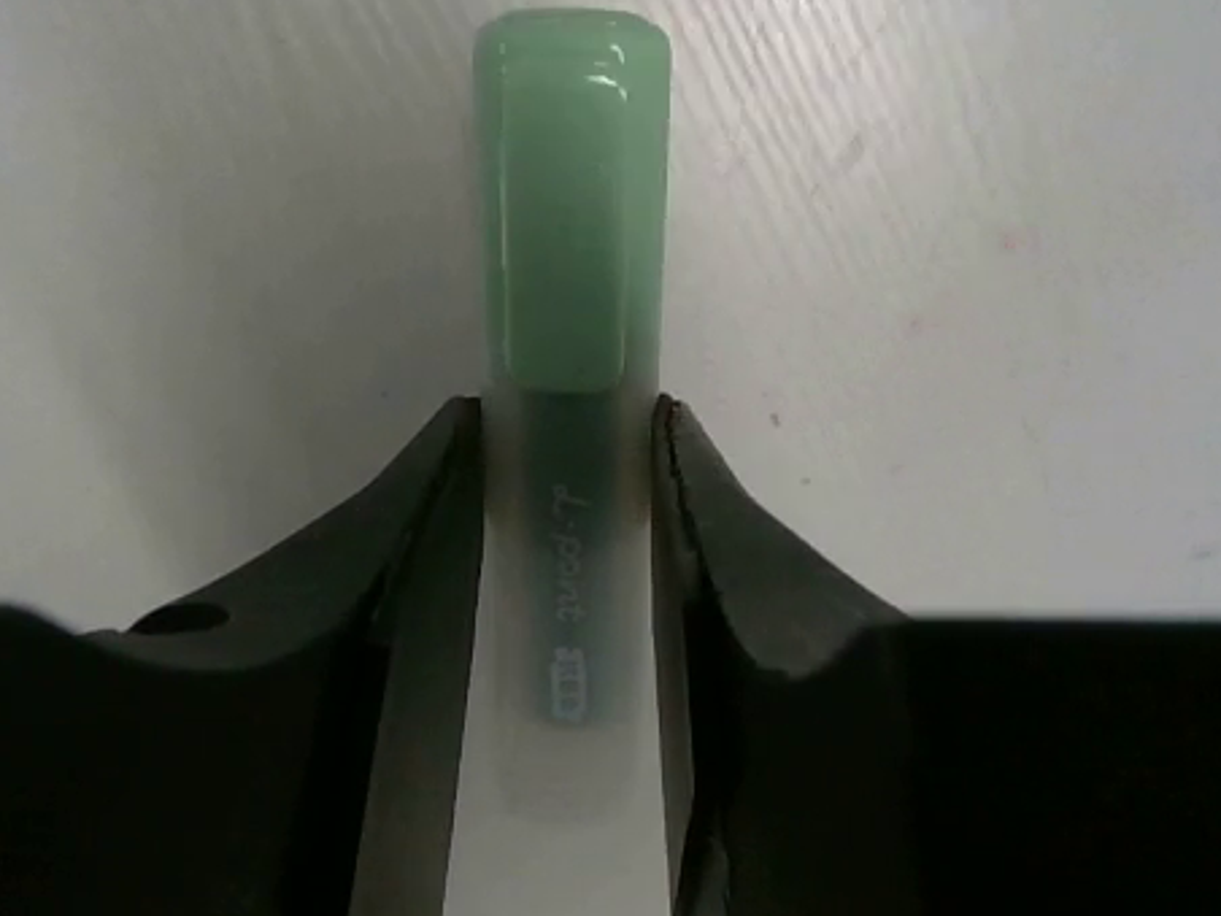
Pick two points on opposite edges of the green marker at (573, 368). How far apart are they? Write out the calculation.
Actual span ≈ 2.5 cm
Edge pixels: (490, 368), (657, 368)
Span in the image = 657 - 490 = 167 px
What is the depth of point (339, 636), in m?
0.07
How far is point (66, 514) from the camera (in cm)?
19.7
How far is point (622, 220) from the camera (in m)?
0.14
